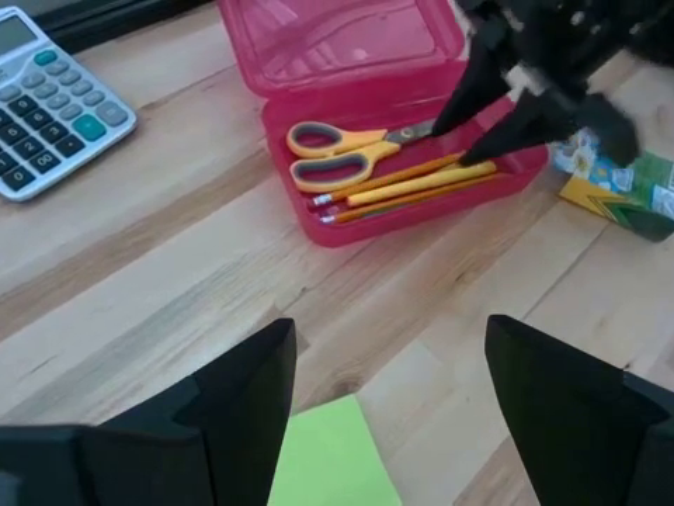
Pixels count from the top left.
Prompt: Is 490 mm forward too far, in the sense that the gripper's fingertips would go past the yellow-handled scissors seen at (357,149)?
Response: yes

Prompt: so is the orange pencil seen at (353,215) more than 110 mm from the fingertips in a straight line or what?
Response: yes

